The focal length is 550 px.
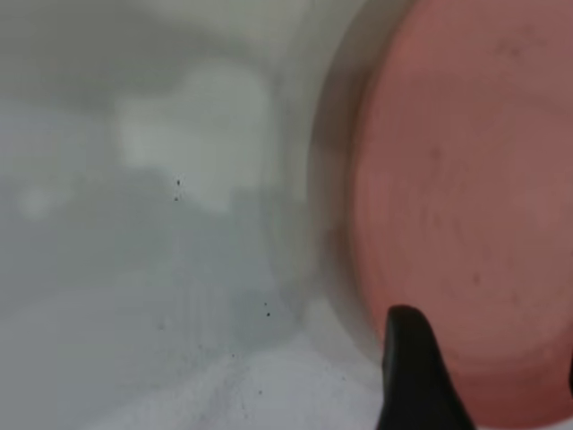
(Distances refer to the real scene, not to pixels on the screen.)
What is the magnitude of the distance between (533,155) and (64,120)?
18.9 centimetres

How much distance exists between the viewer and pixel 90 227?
17.2 cm

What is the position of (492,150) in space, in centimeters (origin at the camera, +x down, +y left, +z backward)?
(-3.0, -8.4, -23.1)

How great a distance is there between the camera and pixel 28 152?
16.2 cm

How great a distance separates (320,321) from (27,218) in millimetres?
110

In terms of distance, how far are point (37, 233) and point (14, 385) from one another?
48 millimetres

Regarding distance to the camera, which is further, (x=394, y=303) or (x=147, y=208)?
(x=394, y=303)

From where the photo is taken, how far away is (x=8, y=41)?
0.510 feet

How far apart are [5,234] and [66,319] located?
32mm

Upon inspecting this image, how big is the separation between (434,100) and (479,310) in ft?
0.311

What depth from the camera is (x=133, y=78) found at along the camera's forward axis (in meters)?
0.171

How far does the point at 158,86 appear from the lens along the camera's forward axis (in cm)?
17.4

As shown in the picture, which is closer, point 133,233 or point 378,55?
point 133,233

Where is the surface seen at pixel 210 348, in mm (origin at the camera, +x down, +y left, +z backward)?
(46, 29, -197)

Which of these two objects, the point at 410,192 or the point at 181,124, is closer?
the point at 181,124

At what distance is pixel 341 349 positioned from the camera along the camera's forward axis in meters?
0.221

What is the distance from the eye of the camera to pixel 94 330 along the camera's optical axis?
17.8cm

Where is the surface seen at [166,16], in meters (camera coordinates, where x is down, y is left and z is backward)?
(-0.064, 0.039, -0.172)

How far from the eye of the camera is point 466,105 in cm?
22.0

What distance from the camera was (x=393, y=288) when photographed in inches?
8.67

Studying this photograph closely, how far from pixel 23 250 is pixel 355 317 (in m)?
0.123
